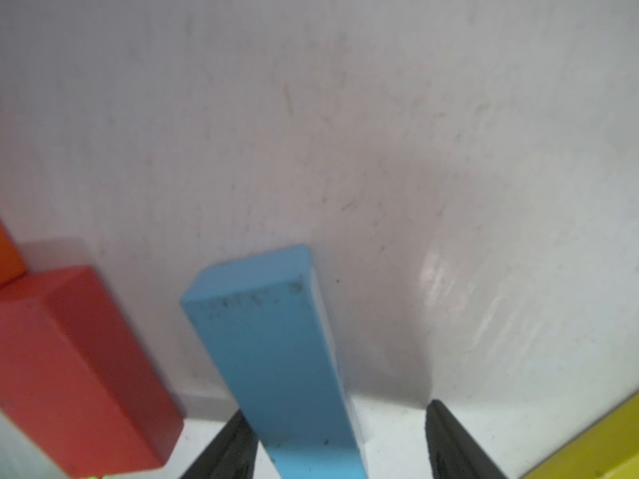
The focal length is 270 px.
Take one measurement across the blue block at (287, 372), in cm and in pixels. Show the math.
Real span: about 2.9 cm
Edges: (229, 389), (335, 359)
Span in the image = sqrt((335 - 229)^2 + (389 - 359)^2) = 110 px
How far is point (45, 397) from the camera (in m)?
0.069
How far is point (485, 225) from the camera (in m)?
0.067
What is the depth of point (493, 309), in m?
0.080
